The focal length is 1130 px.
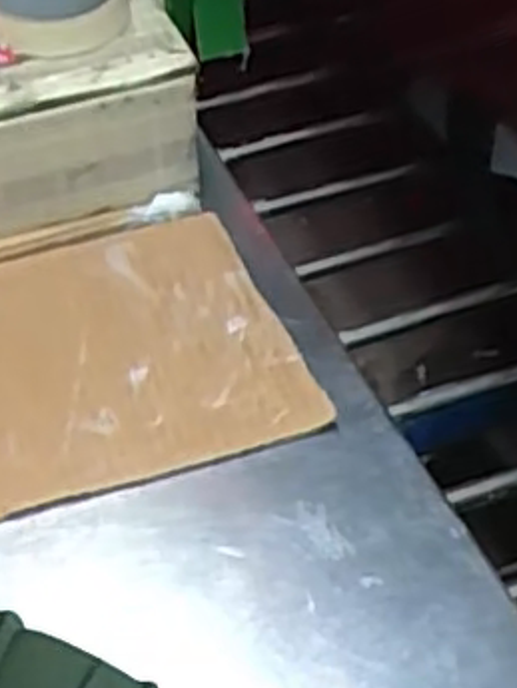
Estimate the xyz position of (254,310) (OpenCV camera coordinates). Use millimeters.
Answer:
(-3, -18, 634)

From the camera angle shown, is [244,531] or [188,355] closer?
[244,531]

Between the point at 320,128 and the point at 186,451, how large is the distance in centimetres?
35.7

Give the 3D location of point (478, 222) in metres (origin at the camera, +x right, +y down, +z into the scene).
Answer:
(0.141, -0.077, 0.755)

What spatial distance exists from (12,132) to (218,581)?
0.28m

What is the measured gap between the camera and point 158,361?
1.974ft

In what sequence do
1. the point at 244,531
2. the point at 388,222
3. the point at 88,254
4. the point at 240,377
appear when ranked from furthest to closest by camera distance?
the point at 388,222, the point at 88,254, the point at 240,377, the point at 244,531

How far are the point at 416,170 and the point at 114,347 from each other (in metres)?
0.30

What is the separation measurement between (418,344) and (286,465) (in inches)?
12.14

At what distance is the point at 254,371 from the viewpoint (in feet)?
1.98

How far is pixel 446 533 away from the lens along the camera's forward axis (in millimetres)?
546

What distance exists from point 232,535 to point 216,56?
40.5 cm

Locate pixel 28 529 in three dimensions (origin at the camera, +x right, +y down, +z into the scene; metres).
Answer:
(-0.111, 0.090, 0.539)

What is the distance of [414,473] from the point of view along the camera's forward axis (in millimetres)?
568

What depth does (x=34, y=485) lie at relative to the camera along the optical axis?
0.55 m

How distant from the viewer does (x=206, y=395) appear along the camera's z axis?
590 millimetres

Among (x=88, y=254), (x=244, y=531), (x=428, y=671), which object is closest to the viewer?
(x=428, y=671)

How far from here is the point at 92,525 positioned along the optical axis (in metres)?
0.54

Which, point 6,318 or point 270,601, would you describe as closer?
point 270,601

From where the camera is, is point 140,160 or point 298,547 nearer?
point 298,547

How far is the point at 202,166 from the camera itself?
0.72m

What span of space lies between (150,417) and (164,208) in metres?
0.16

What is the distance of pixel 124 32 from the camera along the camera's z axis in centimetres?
66.9
